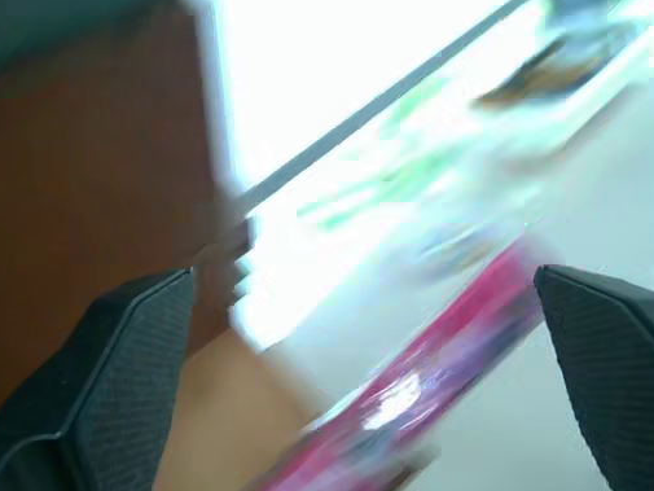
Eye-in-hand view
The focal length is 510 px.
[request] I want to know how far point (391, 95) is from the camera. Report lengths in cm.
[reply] Close to 87.6 cm.
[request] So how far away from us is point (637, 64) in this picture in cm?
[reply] Maybe 76.6 cm.
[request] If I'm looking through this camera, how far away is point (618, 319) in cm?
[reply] It's about 7.8 cm away.
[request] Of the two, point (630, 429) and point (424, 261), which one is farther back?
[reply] Farther: point (424, 261)
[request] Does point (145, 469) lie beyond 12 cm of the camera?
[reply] no
